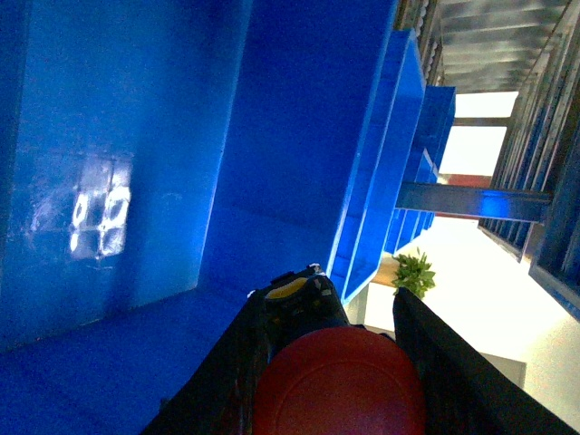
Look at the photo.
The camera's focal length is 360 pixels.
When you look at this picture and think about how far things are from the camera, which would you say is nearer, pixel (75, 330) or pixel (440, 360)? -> Pixel (440, 360)
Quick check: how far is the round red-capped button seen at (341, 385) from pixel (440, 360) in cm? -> 2.0 cm
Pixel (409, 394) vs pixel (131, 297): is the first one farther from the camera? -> No
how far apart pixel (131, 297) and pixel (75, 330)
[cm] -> 6.0 cm
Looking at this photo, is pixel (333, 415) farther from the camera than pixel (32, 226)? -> No
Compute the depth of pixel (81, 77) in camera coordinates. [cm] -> 26.6 cm
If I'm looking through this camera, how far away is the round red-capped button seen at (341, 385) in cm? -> 7.2 cm
